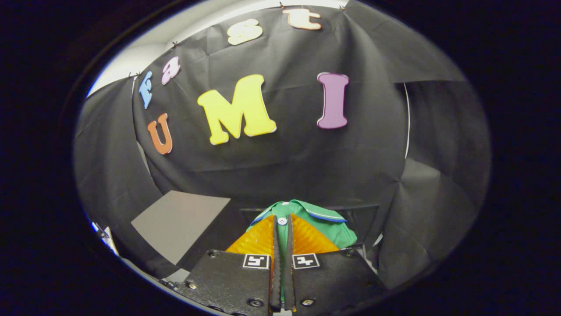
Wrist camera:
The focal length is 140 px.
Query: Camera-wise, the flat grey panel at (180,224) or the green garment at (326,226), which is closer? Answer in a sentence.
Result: In the depth comparison of the flat grey panel at (180,224) and the green garment at (326,226), the closer one is the green garment.
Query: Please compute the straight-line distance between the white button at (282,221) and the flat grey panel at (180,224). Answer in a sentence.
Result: Going straight from the white button at (282,221) to the flat grey panel at (180,224) covers 34.3 cm.
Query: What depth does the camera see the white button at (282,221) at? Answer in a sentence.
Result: The estimated depth of the white button at (282,221) from the camera is 12.9 cm.
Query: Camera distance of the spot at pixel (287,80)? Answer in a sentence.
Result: The spot at pixel (287,80) has a depth from the camera of 48.3 cm.
